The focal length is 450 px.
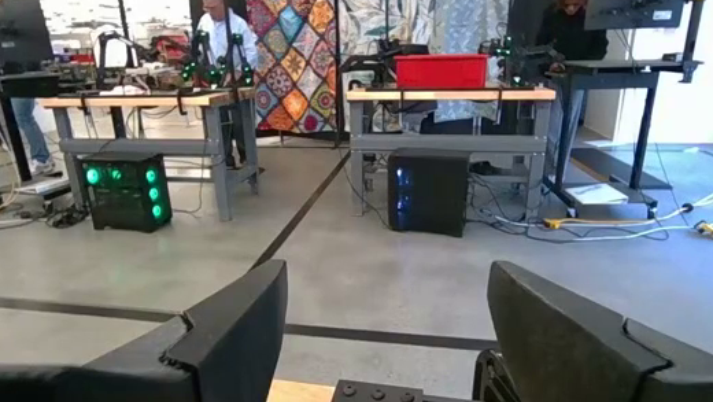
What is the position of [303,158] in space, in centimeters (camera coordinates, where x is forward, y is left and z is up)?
(465.3, 55.5, 44.5)

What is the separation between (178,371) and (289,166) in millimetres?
4371

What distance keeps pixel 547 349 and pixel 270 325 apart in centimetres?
5.3

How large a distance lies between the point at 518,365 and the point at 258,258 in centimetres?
247.7

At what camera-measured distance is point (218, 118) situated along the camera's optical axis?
2.911m

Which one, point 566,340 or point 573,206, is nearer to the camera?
point 566,340

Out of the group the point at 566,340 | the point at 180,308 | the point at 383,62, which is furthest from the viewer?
the point at 383,62

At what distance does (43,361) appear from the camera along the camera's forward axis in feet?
5.493

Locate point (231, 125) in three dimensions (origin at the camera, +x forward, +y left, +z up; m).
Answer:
(3.226, 0.917, 0.550)

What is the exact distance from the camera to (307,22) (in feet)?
16.260

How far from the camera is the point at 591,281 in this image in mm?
2169

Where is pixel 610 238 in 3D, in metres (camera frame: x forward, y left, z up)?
(2.655, -1.519, -0.221)

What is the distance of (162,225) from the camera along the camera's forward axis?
297.5 centimetres

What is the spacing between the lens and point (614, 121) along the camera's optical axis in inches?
197.54

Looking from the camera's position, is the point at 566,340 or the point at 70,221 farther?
the point at 70,221

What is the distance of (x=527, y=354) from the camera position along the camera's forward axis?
8.7 centimetres

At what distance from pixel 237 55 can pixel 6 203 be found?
6.763 ft

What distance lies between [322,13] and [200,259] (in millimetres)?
3408

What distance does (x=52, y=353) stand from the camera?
171.9 centimetres

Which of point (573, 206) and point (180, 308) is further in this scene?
point (573, 206)

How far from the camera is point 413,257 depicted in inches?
97.27

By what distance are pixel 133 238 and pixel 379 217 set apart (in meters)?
1.602

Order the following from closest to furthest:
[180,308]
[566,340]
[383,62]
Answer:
[566,340] → [180,308] → [383,62]
